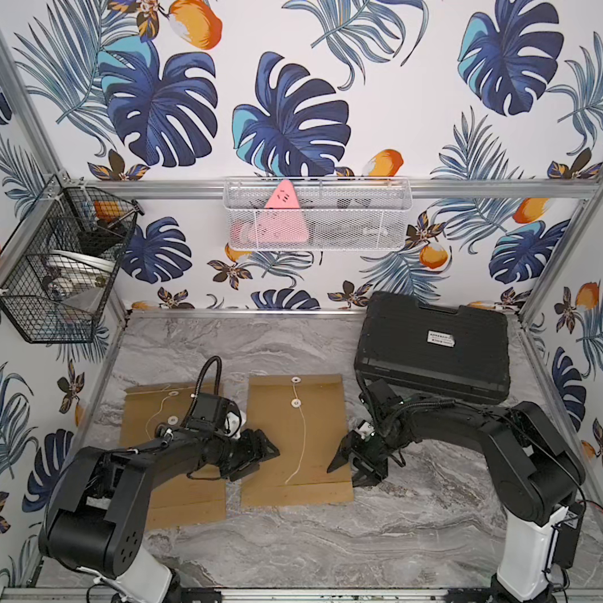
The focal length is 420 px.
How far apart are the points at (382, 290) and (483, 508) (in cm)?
63.0
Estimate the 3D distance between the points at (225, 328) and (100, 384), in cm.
36.4
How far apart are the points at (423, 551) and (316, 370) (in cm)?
49.2
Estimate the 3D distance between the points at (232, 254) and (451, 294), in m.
0.639
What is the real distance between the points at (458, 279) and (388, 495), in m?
0.645
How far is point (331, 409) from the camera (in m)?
1.036
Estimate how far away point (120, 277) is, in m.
1.185
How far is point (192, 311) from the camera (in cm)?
129.5
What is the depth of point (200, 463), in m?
0.687
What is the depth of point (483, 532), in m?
0.859
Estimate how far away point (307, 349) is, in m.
1.170
